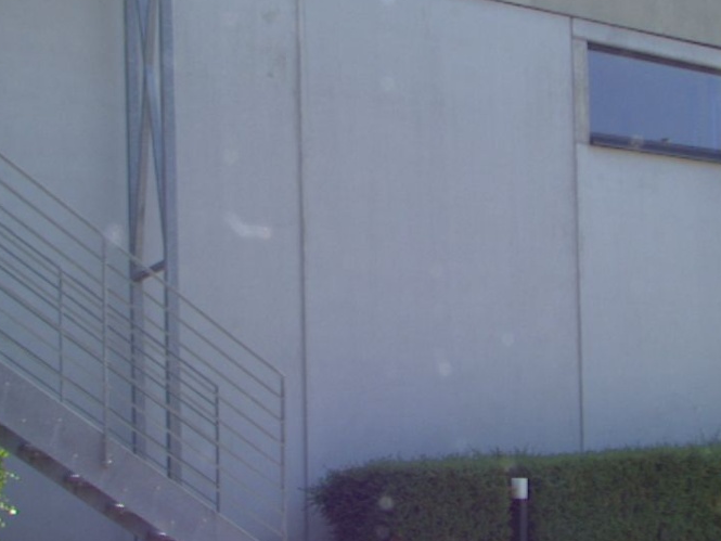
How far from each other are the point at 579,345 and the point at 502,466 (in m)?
2.31

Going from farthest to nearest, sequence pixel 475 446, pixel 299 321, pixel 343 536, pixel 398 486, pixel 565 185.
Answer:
pixel 565 185
pixel 475 446
pixel 299 321
pixel 343 536
pixel 398 486

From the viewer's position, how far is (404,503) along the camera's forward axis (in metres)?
7.46

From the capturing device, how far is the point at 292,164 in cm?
880

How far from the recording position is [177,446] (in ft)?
22.7

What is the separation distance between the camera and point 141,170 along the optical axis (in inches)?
312

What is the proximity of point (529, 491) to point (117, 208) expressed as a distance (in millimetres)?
3742

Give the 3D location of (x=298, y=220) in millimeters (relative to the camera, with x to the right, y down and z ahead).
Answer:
(-499, -379, 8766)

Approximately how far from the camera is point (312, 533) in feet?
27.8

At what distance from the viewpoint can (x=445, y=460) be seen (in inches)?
342

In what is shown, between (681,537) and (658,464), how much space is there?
653 mm

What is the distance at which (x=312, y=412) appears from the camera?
863 centimetres

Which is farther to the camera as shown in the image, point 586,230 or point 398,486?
point 586,230

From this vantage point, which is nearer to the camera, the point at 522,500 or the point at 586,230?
the point at 522,500

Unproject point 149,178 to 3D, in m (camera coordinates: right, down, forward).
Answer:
(-1.54, -0.63, 7.87)

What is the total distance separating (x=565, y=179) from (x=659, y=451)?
2.68 metres

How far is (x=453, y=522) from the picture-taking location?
765 centimetres

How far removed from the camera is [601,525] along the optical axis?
833 cm

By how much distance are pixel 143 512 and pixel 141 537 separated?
1.08 metres

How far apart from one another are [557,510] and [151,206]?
12.5ft

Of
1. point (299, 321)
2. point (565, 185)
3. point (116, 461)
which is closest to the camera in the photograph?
point (116, 461)

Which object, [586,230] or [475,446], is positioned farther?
[586,230]

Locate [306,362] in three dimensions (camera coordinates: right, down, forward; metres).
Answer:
(-0.44, 0.72, 8.64)
